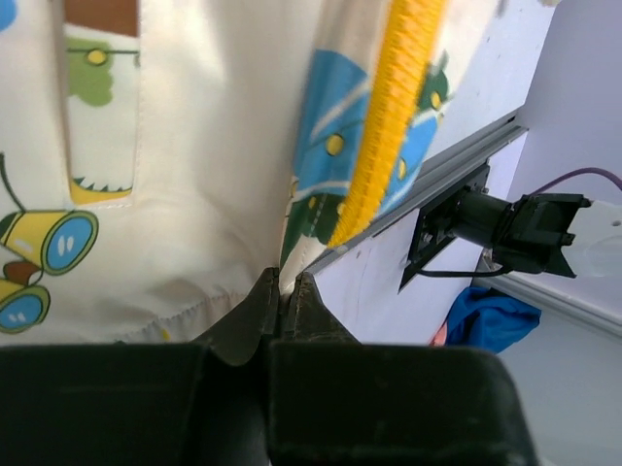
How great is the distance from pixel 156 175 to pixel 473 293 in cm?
76.4

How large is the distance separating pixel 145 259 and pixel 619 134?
70.9 cm

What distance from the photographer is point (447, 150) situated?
16.70 inches

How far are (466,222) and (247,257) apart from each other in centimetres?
33.8

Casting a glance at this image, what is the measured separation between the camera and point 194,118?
0.554 ft

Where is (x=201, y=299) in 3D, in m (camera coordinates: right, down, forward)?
(-0.058, 0.036, 0.216)

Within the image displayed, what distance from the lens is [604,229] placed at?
361 millimetres

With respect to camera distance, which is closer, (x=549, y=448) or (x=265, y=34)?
(x=265, y=34)

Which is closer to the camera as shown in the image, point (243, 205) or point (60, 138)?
point (60, 138)

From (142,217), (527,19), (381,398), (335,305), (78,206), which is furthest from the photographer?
(527,19)

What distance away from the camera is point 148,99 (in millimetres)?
149

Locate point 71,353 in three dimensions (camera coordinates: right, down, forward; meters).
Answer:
(-0.020, 0.010, 0.033)

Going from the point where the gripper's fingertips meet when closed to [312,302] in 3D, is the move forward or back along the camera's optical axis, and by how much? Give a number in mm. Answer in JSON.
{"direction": "back", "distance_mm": 43}

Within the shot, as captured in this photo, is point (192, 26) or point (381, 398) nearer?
point (381, 398)

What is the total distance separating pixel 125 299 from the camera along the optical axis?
0.595 ft

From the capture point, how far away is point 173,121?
0.162 m

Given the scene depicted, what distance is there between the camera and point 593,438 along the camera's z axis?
793 millimetres

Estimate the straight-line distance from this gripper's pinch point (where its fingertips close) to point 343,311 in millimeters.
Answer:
230

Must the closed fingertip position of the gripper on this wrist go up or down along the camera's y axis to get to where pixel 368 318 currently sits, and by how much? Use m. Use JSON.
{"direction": "down", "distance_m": 0.076}

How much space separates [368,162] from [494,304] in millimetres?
778

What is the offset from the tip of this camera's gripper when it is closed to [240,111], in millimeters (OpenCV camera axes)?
(-25, -77, 32)

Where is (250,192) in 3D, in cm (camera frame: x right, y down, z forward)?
(-2.9, -2.4, 20.5)

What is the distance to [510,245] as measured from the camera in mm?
425

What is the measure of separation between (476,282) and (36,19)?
0.834 m

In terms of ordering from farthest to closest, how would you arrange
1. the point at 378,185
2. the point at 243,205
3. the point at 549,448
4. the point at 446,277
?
the point at 549,448, the point at 446,277, the point at 243,205, the point at 378,185

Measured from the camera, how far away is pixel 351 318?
392 millimetres

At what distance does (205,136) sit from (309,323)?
119mm
